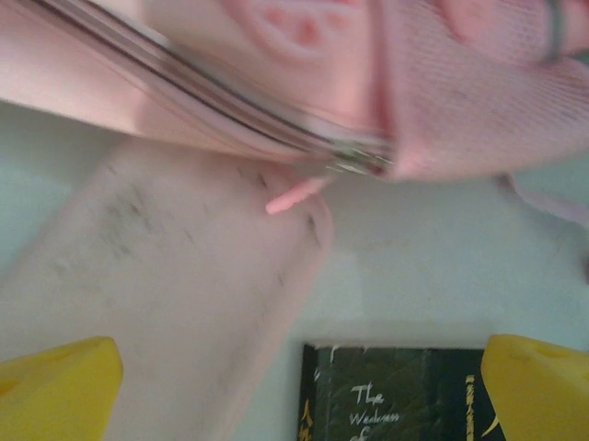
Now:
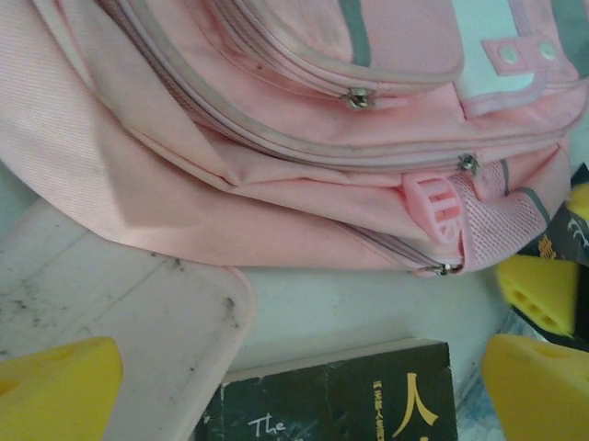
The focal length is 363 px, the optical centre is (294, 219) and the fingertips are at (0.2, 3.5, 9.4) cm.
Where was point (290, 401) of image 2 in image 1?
[389, 377]
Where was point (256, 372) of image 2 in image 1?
[361, 342]
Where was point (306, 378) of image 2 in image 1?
[404, 358]
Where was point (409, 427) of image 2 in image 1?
[497, 430]
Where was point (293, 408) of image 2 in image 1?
[391, 384]
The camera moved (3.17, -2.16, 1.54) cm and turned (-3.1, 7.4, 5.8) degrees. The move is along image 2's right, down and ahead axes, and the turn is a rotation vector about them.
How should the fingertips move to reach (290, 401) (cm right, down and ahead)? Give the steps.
Same point in image 1: (389, 377)
Lens distortion: small
Corrected for the turn = (389, 377) rotated by (3.1, -7.4, -5.8) degrees = (353, 343)
Parallax in x = 353 − 290 = 63 px
Pixels from centre = 353 − 294 = 59 px
Depth = (focal length × move right − pixels from centre × move ahead) / parallax = (363 × 3.17 − 59 × 1.54) / 63 = (1150.71 − 90.86) / 63 = 1059.85 / 63 = 16.8 cm
Right of the camera = (x − centre x) × depth / focal length = (290 − 294) × 16.8 / 363 = -0.2 cm
Down from the camera = (y − centre y) × depth / focal length = (401 − 219) × 16.8 / 363 = 8.4 cm
From the fingertips = (right, down, depth) − fingertips = (-0.2, 8.4, 16.8) − (0.2, 3.5, 9.4) = (-0.4, 4.9, 7.4) cm
Would the fingertips close on that exact spot? no
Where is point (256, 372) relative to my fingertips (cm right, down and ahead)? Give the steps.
Same point in image 1: (361, 342)
Lens distortion: small
Corrected for the turn = (361, 342) rotated by (3.1, -7.4, -5.8) degrees = (323, 314)
Parallax in x = 323 − 256 = 67 px
Pixels from centre = 323 − 294 = 29 px
Depth = (focal length × move right − pixels from centre × move ahead) / parallax = (363 × 3.17 − 29 × 1.54) / 67 = (1150.71 − 44.66) / 67 = 1106.05 / 67 = 16.5 cm
Right of the camera = (x − centre x) × depth / focal length = (256 − 294) × 16.5 / 363 = -1.7 cm
Down from the camera = (y − centre y) × depth / focal length = (372 − 219) × 16.5 / 363 = 7.0 cm
From the fingertips = (right, down, depth) − fingertips = (-1.7, 7.0, 16.5) − (0.2, 3.5, 9.4) = (-1.9, 3.5, 7.1) cm
Would the fingertips close on that exact spot? no
